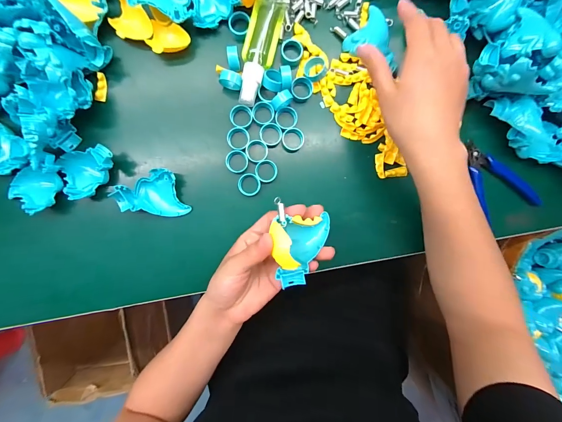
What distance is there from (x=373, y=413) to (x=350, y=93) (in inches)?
15.57

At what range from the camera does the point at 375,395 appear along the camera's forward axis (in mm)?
348

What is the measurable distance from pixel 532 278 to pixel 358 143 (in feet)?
1.151

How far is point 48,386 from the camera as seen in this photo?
27.73 inches

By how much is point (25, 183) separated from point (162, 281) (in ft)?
1.361

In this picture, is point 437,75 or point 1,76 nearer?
point 437,75

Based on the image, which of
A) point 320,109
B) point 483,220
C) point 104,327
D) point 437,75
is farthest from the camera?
point 104,327

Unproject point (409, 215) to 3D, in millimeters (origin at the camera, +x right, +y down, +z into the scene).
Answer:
(156, 6, 326)

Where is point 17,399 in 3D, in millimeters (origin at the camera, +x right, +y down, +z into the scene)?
(-1010, 721, 1030)

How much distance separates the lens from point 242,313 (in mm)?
284

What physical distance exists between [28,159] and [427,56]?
1.294 feet

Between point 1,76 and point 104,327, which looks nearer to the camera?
point 1,76

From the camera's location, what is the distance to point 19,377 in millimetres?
1025

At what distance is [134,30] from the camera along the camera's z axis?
30.1 centimetres

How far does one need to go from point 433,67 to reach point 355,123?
0.349ft

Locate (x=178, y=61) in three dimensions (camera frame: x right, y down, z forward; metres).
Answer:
(-0.123, -0.180, 0.323)

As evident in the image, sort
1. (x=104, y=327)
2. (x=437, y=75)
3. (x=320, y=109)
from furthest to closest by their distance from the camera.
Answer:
(x=104, y=327)
(x=320, y=109)
(x=437, y=75)

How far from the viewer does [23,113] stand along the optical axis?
0.279 m

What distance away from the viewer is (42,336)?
27.00 inches

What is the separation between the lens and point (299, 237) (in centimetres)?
26.5

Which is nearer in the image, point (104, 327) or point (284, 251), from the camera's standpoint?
point (284, 251)

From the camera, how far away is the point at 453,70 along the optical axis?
0.756ft

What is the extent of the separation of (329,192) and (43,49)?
327mm
